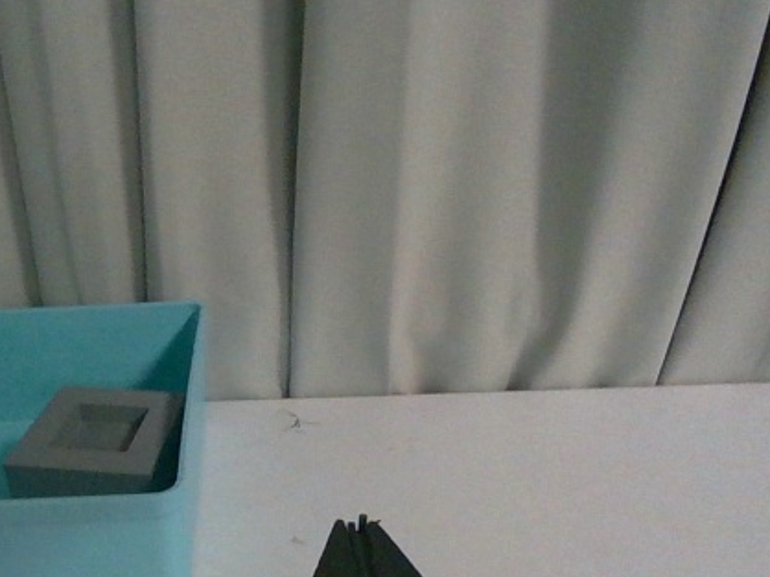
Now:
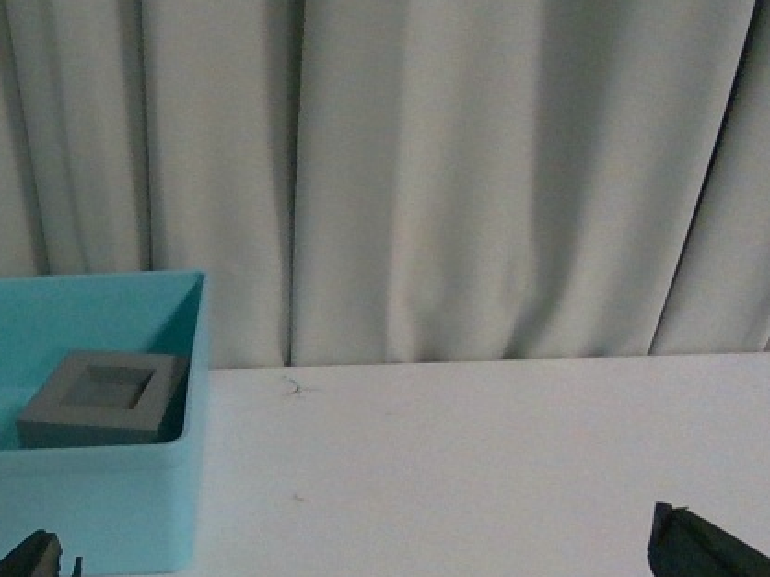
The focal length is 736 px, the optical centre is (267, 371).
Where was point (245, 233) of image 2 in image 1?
[243, 262]
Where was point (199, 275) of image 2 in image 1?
[195, 306]
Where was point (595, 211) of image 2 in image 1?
[602, 239]
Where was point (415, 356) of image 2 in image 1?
[417, 388]
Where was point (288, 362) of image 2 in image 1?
[286, 393]
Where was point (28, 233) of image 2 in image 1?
[19, 262]
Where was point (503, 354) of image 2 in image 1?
[507, 385]
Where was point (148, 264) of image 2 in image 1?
[142, 289]
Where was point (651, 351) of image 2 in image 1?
[659, 381]
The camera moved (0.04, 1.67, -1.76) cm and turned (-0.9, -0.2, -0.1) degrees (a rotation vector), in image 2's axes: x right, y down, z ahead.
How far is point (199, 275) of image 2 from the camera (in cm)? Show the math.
Same point in image 1: (195, 306)
Lens distortion: small
Corrected for the turn = (195, 306) rotated by (0.9, 0.2, 0.1) degrees = (198, 294)
Parallax in y = 294 - 275 = 19 px
Pixels from centre = 294 - 371 = -77 px
Depth = (focal length × move down - pixels from centre × move ahead) / parallax = (736 × 1.67 - (-77) × (-1.76)) / 19 = (1229.12 - 135.52) / 19 = 1093.6 / 19 = 57.6 cm
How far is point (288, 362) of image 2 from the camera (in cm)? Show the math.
Same point in image 1: (286, 393)
Lens distortion: small
Corrected for the turn = (286, 393) rotated by (0.9, 0.2, 0.1) degrees = (289, 381)
Parallax in y = 381 - 362 = 19 px
Pixels from centre = 381 - 371 = 10 px
Depth = (focal length × move down - pixels from centre × move ahead) / parallax = (736 × 1.67 - 10 × (-1.76)) / 19 = (1229.12 - (-17.6)) / 19 = 1246.72 / 19 = 65.6 cm
